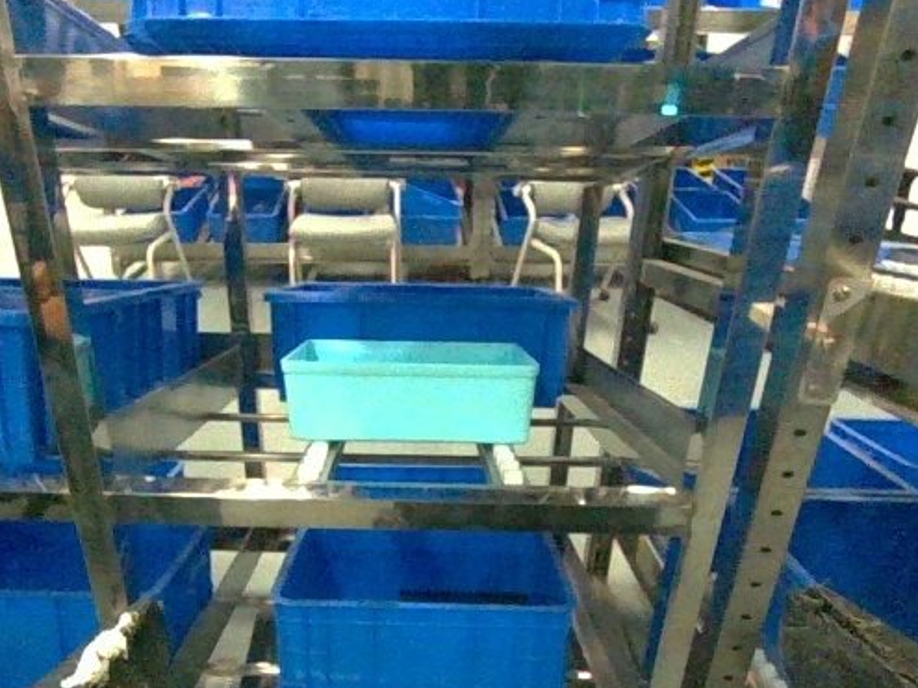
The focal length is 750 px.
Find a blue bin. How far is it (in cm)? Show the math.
Location: (397, 620)
Edge pixels: (276, 616), (569, 622)
Size in the image = √((569 - 276)² + (622 - 616)²) = 293 px
Real size ≈ 41.1 cm
Distance = focal length · real size / size in the image = 750 · 41.1 / 293 = 105.2 cm
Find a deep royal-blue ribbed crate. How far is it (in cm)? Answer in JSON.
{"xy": [451, 314], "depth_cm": 117.1}
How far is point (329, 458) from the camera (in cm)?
93.8
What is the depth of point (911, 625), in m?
1.21
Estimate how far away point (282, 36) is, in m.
0.62
